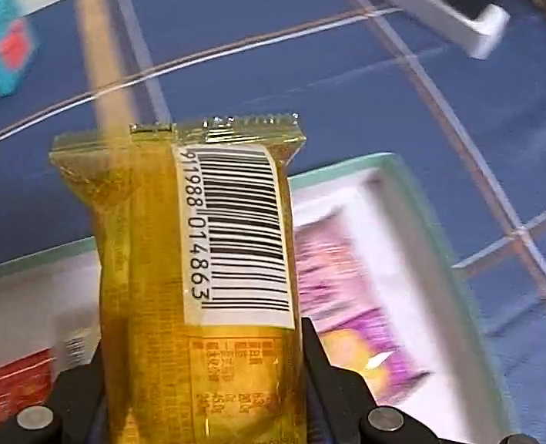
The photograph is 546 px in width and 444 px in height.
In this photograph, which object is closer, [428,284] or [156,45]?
[428,284]

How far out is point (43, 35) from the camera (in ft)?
1.276

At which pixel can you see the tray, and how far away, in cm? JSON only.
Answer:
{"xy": [419, 216], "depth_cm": 27.3}

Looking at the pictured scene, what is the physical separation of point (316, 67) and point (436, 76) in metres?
0.097

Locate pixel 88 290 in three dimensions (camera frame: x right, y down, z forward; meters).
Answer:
(-0.114, 0.044, 0.280)

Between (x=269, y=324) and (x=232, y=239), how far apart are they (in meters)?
0.019

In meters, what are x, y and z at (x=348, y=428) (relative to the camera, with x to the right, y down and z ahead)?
(0.014, 0.036, 0.078)

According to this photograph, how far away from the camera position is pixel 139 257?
3.78 inches

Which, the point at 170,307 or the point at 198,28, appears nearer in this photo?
the point at 170,307

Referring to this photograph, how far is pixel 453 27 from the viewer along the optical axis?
35.5 cm

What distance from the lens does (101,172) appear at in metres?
0.112

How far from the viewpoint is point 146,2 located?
39.8 centimetres

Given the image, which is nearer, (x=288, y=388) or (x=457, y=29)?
(x=288, y=388)

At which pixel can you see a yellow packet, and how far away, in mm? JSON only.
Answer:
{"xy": [195, 277], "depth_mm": 94}

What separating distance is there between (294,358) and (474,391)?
0.197m

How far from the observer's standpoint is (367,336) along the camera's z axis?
0.206 m

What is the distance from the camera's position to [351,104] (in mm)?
338

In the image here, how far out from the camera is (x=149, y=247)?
0.316 ft

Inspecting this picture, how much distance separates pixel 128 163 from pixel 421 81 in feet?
0.977
